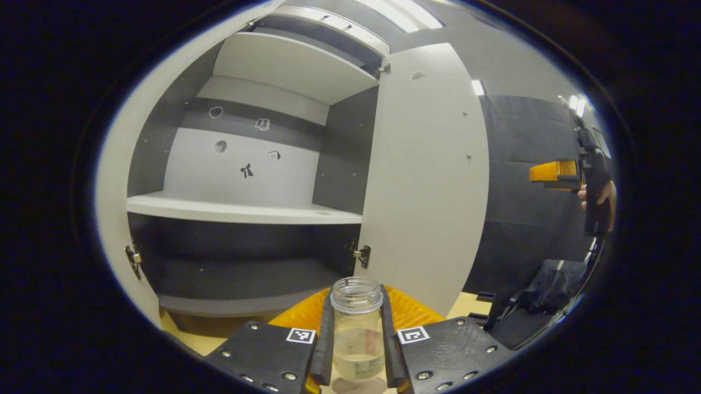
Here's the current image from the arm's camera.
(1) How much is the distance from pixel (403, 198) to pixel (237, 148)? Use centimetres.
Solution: I'd say 47.9 cm.
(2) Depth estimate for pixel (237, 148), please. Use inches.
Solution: 16.5 in from the camera.
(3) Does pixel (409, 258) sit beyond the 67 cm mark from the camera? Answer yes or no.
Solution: No
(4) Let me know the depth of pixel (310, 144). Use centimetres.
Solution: That's 56.3 cm.
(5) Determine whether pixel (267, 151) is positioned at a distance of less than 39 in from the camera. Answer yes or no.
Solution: Yes
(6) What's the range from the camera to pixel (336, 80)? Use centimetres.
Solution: It's roughly 44.0 cm from the lens.
